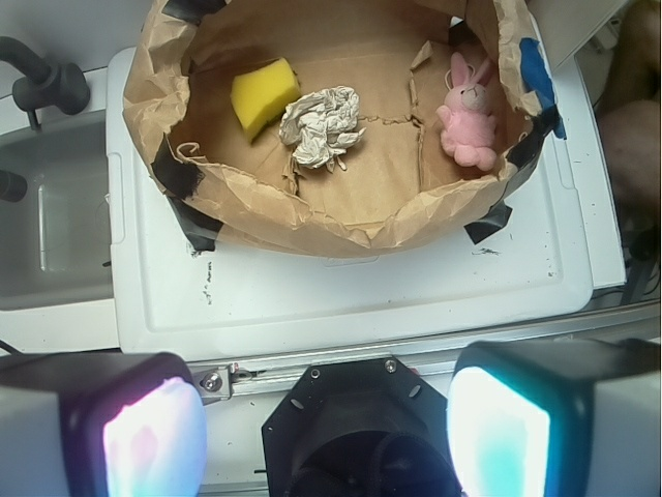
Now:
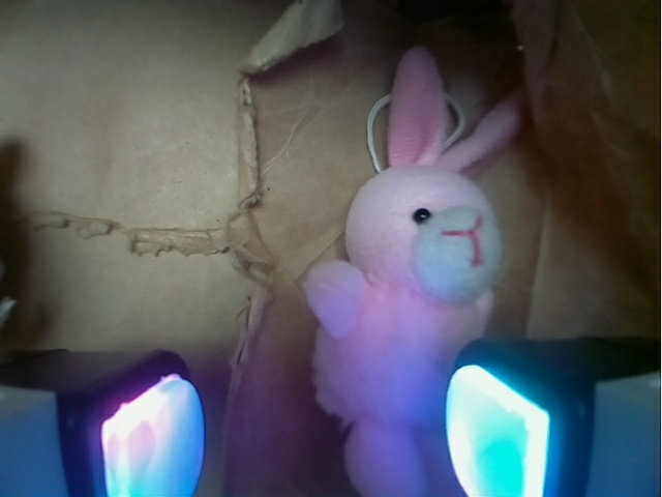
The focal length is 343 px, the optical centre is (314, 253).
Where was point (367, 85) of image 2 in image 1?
[443, 68]
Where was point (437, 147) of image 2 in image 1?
[467, 79]
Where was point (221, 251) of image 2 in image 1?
[409, 120]
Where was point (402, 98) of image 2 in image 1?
[453, 68]
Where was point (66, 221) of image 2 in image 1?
[364, 118]
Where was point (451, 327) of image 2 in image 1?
[477, 116]
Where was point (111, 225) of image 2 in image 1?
[377, 117]
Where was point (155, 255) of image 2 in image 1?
[390, 124]
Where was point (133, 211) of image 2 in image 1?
[382, 113]
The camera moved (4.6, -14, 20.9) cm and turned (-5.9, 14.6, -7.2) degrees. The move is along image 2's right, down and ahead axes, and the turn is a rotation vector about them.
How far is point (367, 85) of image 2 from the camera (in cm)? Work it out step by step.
Match in image 1: (443, 68)
Lens distortion: too large to triangulate
Depth ≈ 9.2 cm
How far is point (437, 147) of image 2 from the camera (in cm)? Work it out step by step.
Match in image 1: (467, 79)
Lens distortion: too large to triangulate
Depth ≈ 8.6 cm
